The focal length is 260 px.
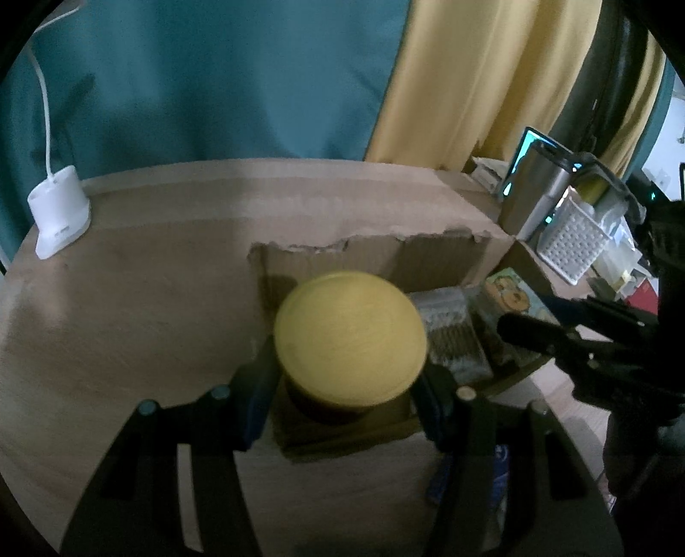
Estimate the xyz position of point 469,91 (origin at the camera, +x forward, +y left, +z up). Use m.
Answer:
(0.323, -0.216, 0.313)

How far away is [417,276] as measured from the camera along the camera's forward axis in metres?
0.223

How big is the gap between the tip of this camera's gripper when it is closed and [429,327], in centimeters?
8.3

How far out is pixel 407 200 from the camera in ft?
1.221

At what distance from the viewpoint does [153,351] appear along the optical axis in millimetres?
162

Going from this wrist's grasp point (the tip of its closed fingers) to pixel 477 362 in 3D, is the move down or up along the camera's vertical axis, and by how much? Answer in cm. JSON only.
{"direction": "down", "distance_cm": 2.7}

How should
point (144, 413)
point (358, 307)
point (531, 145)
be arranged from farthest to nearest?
1. point (531, 145)
2. point (358, 307)
3. point (144, 413)

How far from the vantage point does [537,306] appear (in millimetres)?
142

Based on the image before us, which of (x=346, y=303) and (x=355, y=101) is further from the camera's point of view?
(x=355, y=101)

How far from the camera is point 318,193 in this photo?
0.341 m

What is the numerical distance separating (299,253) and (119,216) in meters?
0.281

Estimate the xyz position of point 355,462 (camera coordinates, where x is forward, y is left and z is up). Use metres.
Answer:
(0.144, -0.010, -0.123)

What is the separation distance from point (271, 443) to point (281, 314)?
0.108 meters

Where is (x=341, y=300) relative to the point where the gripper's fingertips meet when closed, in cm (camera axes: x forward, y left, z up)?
(-3.0, 0.0, 2.6)

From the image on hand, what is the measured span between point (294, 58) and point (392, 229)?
0.274 metres

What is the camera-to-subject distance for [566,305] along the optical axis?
13.9 centimetres

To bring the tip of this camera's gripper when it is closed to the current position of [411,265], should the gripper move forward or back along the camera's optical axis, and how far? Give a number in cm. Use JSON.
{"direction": "forward", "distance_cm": 8.0}

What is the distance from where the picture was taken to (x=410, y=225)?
0.329 metres

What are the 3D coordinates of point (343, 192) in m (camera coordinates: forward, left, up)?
(0.354, -0.003, 0.117)

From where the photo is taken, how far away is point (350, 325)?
95mm

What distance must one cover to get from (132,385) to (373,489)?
7.39 inches

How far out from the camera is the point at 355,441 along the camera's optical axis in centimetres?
10.1

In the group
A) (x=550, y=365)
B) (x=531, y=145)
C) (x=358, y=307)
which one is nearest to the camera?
(x=358, y=307)

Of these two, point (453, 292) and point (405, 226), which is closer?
point (453, 292)

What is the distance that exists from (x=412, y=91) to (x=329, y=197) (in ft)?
0.752

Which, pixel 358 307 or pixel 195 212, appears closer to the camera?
pixel 358 307

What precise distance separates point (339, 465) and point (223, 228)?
251 mm
